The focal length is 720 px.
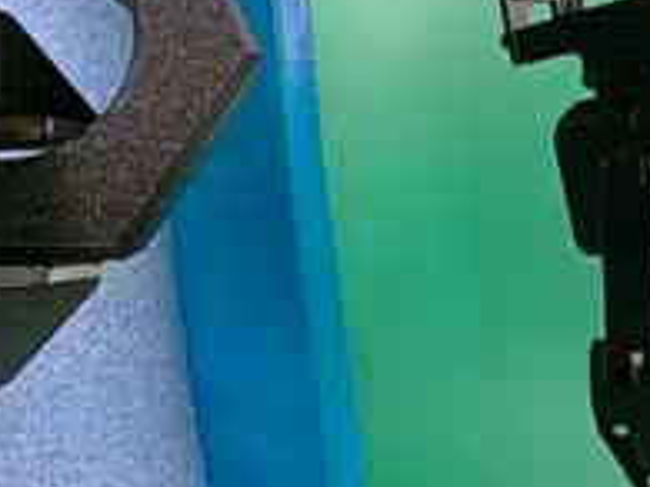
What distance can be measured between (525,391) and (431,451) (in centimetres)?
11.3

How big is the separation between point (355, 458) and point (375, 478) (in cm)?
16.8

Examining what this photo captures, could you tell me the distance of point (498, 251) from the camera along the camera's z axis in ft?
1.78

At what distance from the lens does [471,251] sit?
520 millimetres

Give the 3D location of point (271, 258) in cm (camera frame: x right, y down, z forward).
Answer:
(-2.1, 0.6, 30.3)

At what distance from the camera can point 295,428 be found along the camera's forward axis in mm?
313

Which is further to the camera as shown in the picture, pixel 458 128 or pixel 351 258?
pixel 458 128

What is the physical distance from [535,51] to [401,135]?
250 mm

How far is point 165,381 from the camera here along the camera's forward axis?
0.35 m

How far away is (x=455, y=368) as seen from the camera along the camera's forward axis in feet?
1.69

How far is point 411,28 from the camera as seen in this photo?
18.56 inches

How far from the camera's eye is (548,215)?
585 millimetres

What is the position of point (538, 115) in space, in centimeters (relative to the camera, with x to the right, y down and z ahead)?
(17.5, -10.5, 57.1)

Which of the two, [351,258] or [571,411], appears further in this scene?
[571,411]

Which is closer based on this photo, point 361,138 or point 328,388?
point 328,388

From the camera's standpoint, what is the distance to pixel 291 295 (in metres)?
0.30

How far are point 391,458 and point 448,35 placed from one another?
0.29m
